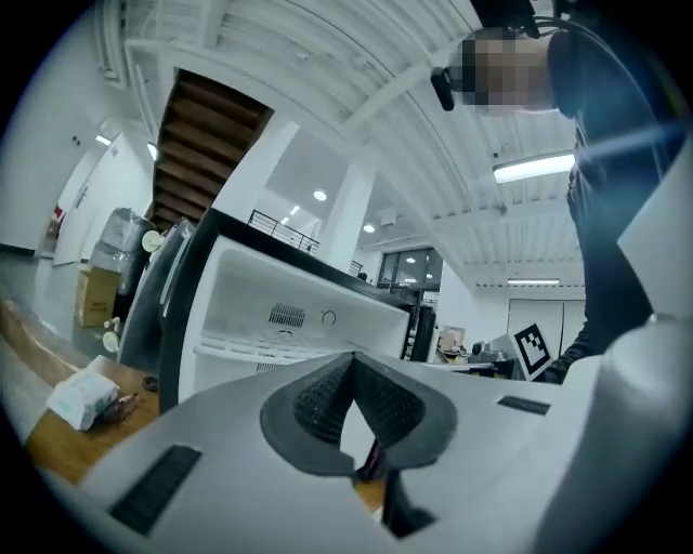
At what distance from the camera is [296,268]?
0.19m

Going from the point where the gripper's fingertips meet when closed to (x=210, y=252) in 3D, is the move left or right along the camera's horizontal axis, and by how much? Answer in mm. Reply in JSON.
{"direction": "left", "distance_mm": 142}

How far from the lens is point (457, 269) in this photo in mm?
3476

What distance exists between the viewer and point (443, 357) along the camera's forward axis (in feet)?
5.40

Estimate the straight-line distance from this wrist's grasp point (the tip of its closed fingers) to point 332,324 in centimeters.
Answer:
38.2

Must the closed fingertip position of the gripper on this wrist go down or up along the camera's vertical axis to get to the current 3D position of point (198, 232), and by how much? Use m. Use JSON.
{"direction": "up", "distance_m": 0.095}

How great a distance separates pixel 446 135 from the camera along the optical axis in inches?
46.61

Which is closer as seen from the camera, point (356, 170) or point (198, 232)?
point (198, 232)

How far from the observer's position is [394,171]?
179.4 centimetres

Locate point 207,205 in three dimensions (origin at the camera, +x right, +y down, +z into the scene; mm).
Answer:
(-2026, -1007, 1795)

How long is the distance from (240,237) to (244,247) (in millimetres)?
11

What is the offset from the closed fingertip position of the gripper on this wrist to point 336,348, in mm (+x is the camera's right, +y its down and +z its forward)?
(-48, 176, 370)

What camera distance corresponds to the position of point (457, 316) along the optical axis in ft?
15.92

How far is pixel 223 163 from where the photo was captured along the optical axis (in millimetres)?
1527

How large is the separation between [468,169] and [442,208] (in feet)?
2.65

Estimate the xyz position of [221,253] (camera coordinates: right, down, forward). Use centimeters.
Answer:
(-12.7, -2.1, 13.8)

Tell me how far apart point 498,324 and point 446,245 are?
3.48m

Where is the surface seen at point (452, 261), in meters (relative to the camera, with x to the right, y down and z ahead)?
(2.210, -0.299, 3.166)

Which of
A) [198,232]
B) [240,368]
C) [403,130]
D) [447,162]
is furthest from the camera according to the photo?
[447,162]

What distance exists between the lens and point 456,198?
1.93 m

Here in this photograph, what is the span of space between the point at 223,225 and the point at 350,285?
0.598 ft

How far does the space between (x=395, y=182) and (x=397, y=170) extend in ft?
0.66

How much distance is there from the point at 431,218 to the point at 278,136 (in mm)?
2398

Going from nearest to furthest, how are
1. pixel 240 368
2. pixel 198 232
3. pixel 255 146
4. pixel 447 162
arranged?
pixel 198 232, pixel 240 368, pixel 255 146, pixel 447 162

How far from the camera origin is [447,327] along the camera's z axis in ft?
16.15

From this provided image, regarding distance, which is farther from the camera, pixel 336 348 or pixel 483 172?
pixel 483 172
